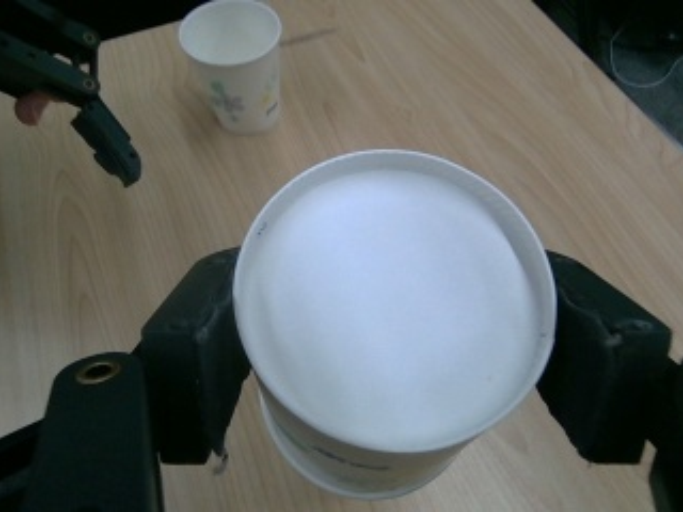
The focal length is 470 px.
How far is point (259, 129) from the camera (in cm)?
38.3
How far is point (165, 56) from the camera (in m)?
0.431
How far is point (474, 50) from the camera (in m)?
0.436
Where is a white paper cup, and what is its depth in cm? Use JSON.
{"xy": [231, 30], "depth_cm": 35.3}
